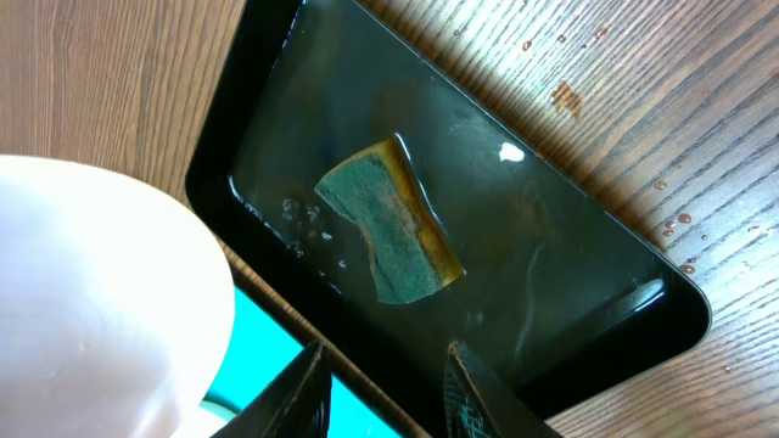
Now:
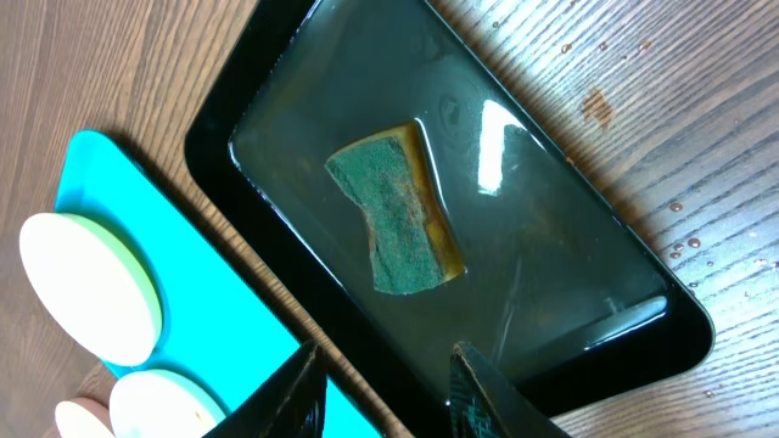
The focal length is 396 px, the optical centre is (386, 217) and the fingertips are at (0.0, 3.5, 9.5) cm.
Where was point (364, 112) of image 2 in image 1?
[346, 133]
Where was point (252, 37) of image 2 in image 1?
[230, 78]
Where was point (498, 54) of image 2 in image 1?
[463, 60]
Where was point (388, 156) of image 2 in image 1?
[371, 173]
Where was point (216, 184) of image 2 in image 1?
[219, 218]
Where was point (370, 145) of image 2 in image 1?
[353, 164]
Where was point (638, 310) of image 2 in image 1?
[637, 295]
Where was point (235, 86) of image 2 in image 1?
[224, 125]
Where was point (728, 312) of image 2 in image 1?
[732, 283]
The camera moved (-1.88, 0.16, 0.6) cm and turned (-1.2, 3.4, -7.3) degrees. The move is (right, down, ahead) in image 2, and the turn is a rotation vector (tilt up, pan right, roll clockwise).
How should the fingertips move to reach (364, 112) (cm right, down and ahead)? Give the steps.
Same point in image 1: (346, 133)
Lens distortion: small
With the camera's turn undone = (346, 133) rotated by (1.2, -3.4, 7.3) degrees = (334, 118)
Parallax in x = 334 - 364 = -30 px
Pixels from centre = 334 - 386 = -52 px
Depth = (focal length × move right - pixels from centre × move ahead) / parallax = (396 × (-1.88) - (-52) × 0.6) / (-30) = (-744.48 - (-31.2)) / (-30) = -713.28 / (-30) = 23.8 cm
Right of the camera = (x - centre x) × depth / focal length = (364 - 386) × 23.8 / 396 = -1.3 cm
Down from the camera = (y - centre y) × depth / focal length = (112 - 217) × 23.8 / 396 = -6.3 cm
From the fingertips = (right, down, depth) - fingertips = (-1.3, -6.3, 23.8) - (0.0, 3.5, 9.5) = (-1.3, -9.8, 14.3) cm
Is that point where the fingertips would close? no
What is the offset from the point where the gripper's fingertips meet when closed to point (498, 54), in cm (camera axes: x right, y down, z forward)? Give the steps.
Same point in image 1: (463, 60)
Lens distortion: small
With the camera's turn undone = (463, 60) rotated by (1.2, -3.4, 7.3) degrees = (459, 62)
Parallax in x = 459 - 498 = -39 px
Pixels from centre = 459 - 386 = 73 px
Depth = (focal length × move right - pixels from centre × move ahead) / parallax = (396 × (-1.88) - 73 × 0.6) / (-39) = (-744.48 - 43.8) / (-39) = -788.28 / (-39) = 20.2 cm
Right of the camera = (x - centre x) × depth / focal length = (498 - 386) × 20.2 / 396 = 5.7 cm
Down from the camera = (y - centre y) × depth / focal length = (54 - 217) × 20.2 / 396 = -8.3 cm
From the fingertips = (right, down, depth) - fingertips = (5.7, -8.3, 20.2) - (0.0, 3.5, 9.5) = (5.7, -11.8, 10.7) cm
Is that point where the fingertips would close? no
